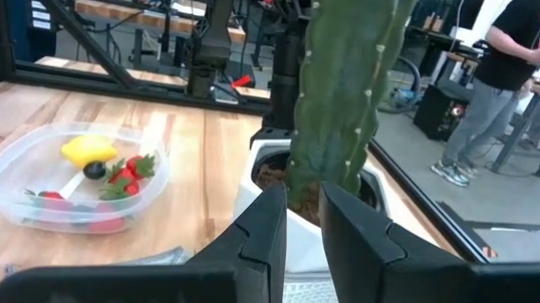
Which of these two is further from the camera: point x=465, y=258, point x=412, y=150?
point x=412, y=150
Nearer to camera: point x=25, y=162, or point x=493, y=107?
point x=25, y=162
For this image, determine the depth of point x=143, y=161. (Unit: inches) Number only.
16.6
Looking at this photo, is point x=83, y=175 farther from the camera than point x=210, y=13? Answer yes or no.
no
